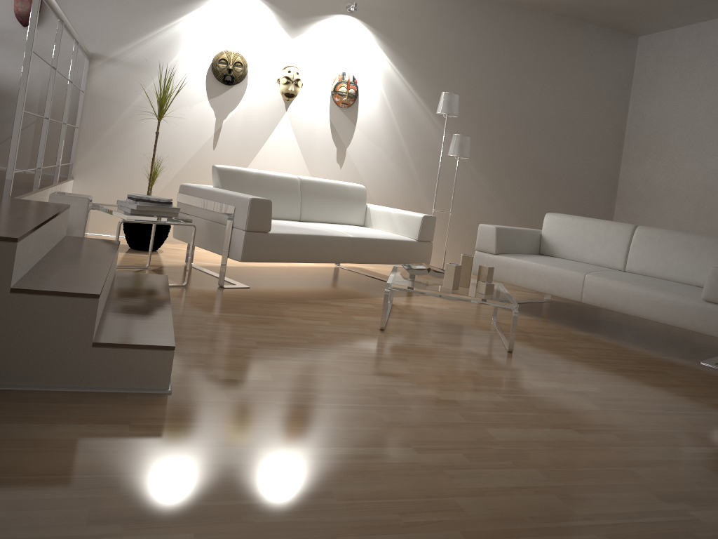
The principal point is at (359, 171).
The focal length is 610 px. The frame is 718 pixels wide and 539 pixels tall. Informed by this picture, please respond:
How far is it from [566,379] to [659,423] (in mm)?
487

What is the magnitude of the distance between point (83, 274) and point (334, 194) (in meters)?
2.90

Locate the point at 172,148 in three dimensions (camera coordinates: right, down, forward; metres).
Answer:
(-1.62, -0.20, 5.32)

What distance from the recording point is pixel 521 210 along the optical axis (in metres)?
6.45

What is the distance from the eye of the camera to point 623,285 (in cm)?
383

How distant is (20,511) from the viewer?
126 cm

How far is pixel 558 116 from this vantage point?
6.55 meters

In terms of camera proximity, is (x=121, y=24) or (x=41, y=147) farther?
(x=121, y=24)

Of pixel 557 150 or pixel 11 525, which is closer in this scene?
pixel 11 525

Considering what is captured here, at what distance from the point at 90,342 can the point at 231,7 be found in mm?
4058

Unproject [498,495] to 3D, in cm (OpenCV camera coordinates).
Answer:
(37, 86, 162)

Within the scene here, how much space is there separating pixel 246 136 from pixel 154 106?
0.82 meters

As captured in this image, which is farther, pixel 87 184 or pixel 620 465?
pixel 87 184

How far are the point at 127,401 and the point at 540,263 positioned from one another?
310cm

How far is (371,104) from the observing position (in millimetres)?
5882

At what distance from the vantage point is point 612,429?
2249 millimetres

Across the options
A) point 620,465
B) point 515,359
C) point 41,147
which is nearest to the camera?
point 620,465

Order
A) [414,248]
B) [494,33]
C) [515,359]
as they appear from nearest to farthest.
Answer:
1. [515,359]
2. [414,248]
3. [494,33]

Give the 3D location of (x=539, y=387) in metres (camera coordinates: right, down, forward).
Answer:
(0.78, 0.93, 2.64)

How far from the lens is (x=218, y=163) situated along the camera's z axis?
5449 millimetres

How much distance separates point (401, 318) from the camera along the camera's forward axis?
3.63 meters

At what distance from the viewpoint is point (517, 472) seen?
1775 millimetres

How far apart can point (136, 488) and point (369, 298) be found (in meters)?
2.76
